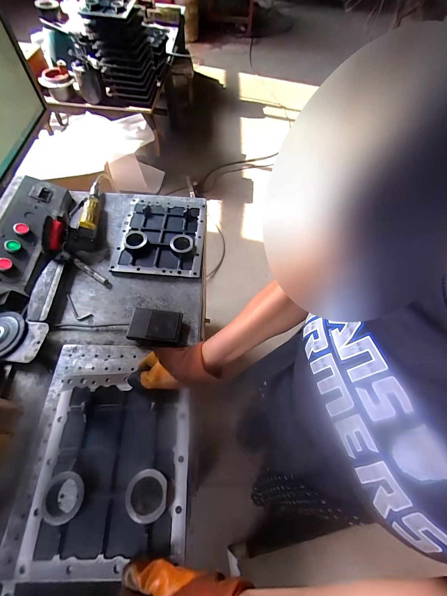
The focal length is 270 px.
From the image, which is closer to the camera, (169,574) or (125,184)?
(169,574)

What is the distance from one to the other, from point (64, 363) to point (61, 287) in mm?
174

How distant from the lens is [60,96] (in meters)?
1.382

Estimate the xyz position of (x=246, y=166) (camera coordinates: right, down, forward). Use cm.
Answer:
(17.9, -103.5, 214.5)

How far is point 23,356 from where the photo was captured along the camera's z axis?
50.3 centimetres

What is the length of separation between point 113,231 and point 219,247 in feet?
3.404

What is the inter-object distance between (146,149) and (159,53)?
0.532 m

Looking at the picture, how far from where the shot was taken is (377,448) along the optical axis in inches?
7.86

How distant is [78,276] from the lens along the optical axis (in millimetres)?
628

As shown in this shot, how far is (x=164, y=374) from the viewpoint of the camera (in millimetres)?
400

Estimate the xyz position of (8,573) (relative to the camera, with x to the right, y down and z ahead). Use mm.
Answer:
(-302, 388, 383)

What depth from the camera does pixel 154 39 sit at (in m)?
1.518

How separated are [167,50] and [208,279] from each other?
1.481 m

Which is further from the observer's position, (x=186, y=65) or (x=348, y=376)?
(x=186, y=65)

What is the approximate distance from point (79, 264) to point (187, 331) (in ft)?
0.975

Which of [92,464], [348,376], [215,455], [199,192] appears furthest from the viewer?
[199,192]

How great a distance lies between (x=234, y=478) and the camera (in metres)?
1.038

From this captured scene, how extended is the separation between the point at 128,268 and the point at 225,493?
3.326ft

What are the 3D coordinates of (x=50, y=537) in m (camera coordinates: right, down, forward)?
(-0.221, 0.307, 0.349)

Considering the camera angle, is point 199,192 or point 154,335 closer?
point 154,335

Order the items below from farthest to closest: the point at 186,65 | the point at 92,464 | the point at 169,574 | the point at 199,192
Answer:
the point at 186,65
the point at 199,192
the point at 92,464
the point at 169,574

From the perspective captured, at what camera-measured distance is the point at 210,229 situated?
1714 millimetres

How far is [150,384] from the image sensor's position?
40.6 centimetres
